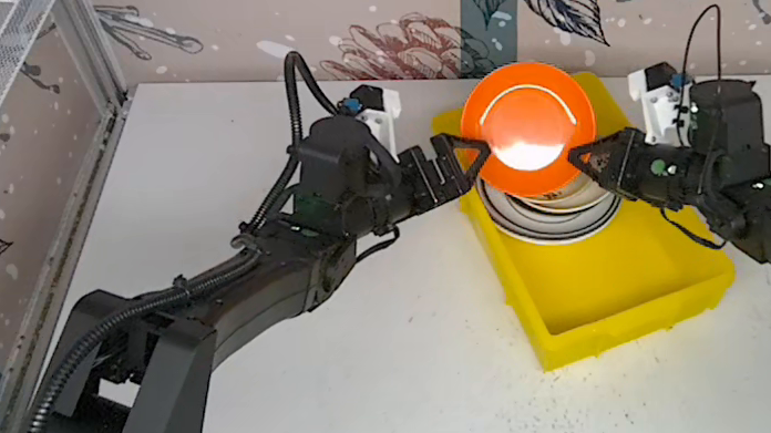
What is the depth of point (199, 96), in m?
1.25
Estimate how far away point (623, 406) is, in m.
0.91
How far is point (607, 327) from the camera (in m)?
0.88
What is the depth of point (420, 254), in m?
1.04
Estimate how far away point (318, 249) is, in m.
0.69
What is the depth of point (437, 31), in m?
1.23
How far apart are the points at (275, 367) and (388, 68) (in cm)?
52.9
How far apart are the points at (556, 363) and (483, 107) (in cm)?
31.4
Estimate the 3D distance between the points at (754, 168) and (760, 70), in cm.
59.9
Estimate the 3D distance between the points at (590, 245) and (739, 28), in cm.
45.9
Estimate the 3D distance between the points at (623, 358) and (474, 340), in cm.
17.7
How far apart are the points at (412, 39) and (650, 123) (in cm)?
50.2
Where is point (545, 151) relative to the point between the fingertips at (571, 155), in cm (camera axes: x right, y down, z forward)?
-2.9, -0.5, 0.3
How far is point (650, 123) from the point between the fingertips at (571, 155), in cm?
10.7
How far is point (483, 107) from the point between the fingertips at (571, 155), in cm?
11.4
